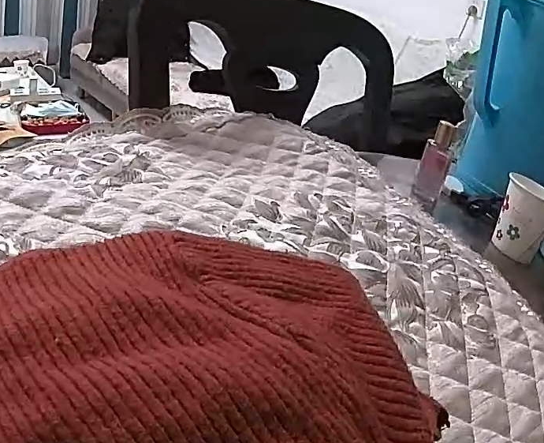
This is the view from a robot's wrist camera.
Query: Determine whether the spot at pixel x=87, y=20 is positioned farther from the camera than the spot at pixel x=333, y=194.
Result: yes
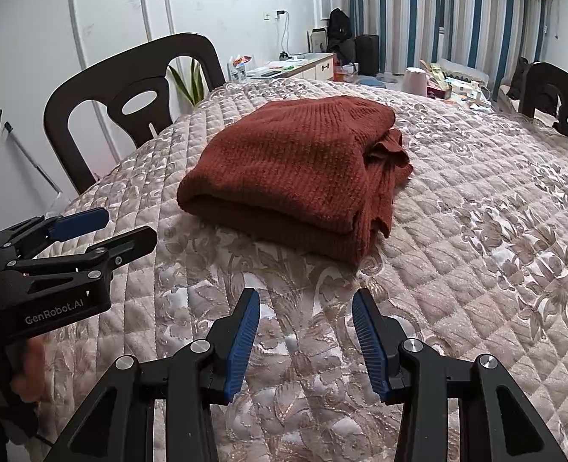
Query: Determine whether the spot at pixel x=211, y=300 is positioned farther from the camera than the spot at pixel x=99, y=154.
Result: no
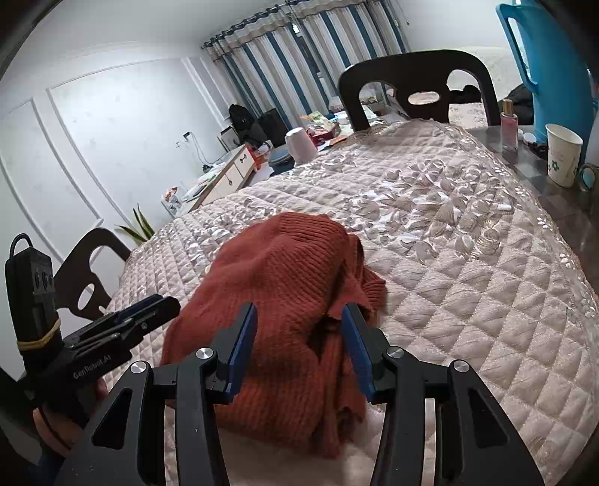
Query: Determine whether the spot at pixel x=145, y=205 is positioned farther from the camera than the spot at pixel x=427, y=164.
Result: yes
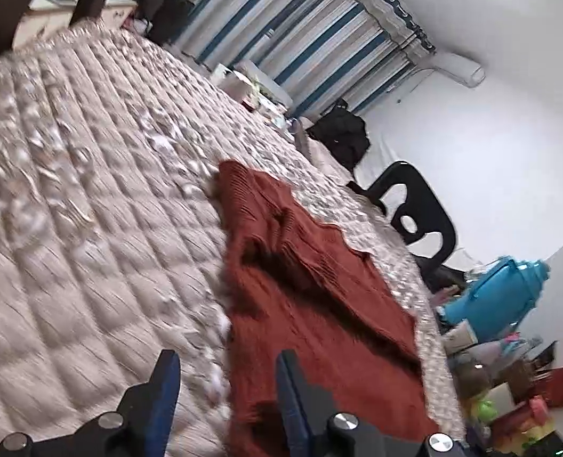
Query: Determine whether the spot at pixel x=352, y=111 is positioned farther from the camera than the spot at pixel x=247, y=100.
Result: yes
